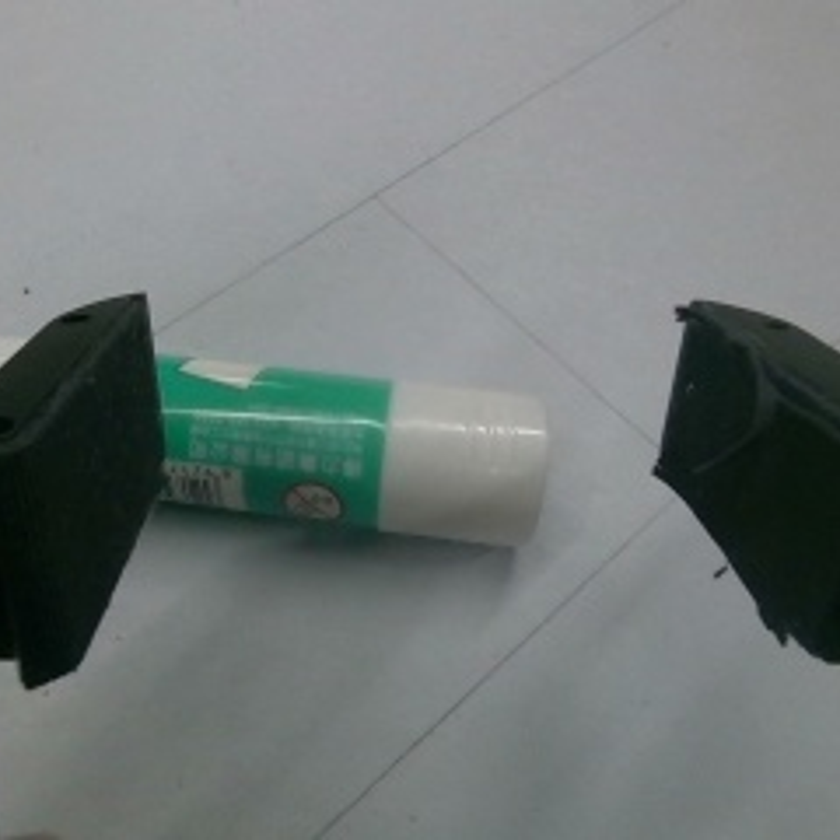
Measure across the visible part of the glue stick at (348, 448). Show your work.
Physical size ~ 2.3 cm
Edge pixels: (341, 519), (356, 380)
Apparent size = sqrt((356 - 341)**2 + (519 - 380)**2) = 140 px
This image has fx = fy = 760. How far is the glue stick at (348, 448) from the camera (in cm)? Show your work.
Depth = focal length * physical size / apparent size = 760 * 2.3 / 140 = 12.5 cm
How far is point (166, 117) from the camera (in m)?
0.188
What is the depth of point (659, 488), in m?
0.144
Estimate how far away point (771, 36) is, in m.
0.205
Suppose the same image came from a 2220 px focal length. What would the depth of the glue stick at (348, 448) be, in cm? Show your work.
Depth = focal length * physical size / apparent size = 2220 * 2.3 / 140 = 36.5 cm
